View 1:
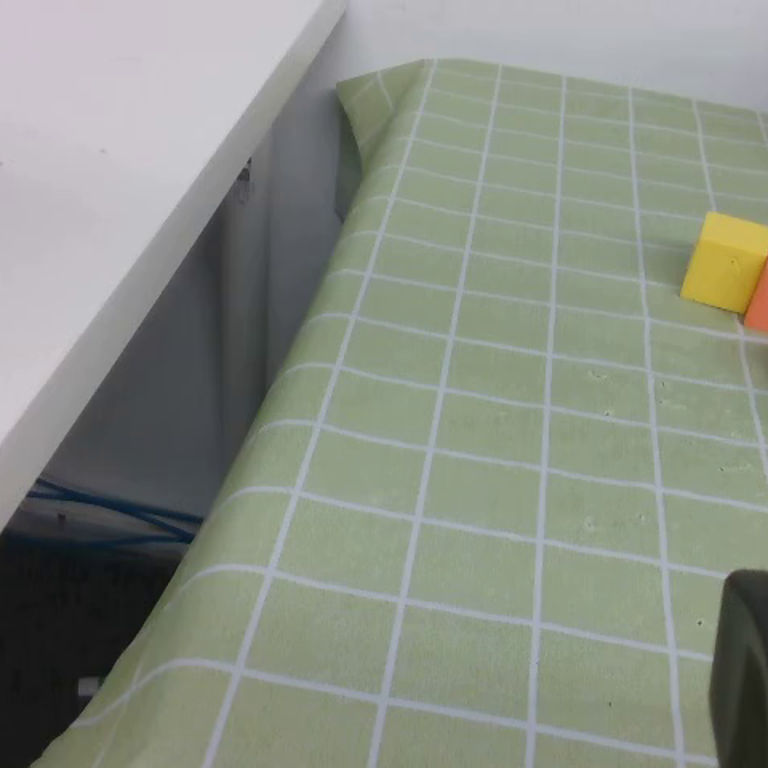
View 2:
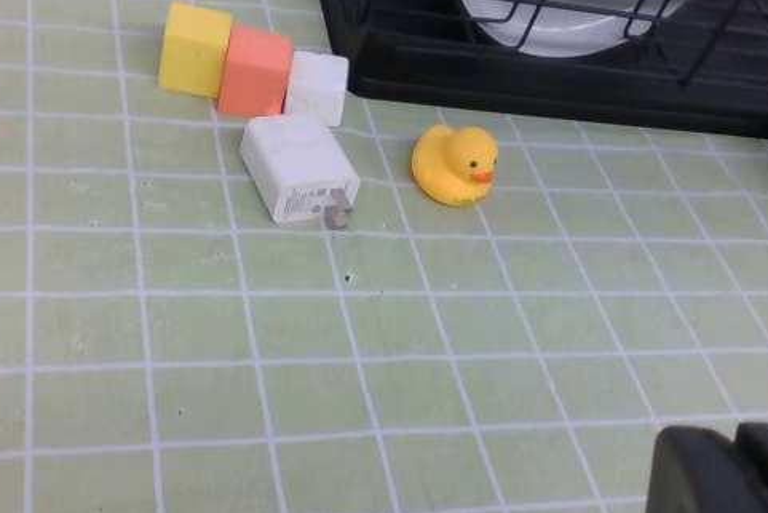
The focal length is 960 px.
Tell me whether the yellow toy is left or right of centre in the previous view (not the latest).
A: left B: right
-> B
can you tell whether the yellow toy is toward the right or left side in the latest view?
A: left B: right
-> A
